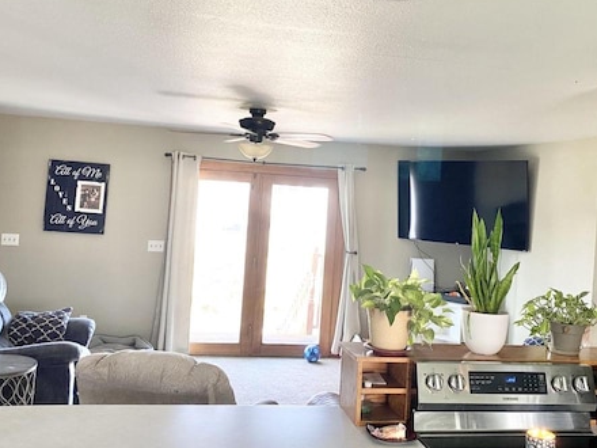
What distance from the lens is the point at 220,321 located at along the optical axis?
639 cm

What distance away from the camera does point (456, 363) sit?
2112mm

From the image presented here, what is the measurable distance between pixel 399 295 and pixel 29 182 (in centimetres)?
483

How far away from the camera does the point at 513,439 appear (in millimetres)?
2120

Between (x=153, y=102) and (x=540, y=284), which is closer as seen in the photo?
(x=153, y=102)

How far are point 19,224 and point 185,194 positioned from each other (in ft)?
5.19

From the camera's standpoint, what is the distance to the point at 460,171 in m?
5.79

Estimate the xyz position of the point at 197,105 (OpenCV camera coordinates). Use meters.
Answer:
(-0.70, -0.83, 4.14)

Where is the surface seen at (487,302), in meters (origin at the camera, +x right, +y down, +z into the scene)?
(0.72, 0.30, 2.25)

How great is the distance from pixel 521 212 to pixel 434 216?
0.96m

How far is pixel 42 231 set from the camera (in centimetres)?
591

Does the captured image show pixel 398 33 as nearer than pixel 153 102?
Yes

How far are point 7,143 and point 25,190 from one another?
19.0 inches

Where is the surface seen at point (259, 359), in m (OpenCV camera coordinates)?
(-0.40, 1.41, 6.36)

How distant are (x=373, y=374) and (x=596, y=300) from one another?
3.83 feet

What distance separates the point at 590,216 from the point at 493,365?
2.89 m

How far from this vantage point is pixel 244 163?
6249mm

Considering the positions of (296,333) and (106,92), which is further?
(296,333)

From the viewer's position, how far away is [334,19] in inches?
77.0

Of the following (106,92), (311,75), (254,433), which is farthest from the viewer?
(106,92)

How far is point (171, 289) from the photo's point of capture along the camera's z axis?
6031 mm

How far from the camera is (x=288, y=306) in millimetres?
6496

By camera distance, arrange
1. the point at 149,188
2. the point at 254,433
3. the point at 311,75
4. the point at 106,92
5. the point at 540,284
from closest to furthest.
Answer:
the point at 254,433, the point at 311,75, the point at 106,92, the point at 540,284, the point at 149,188
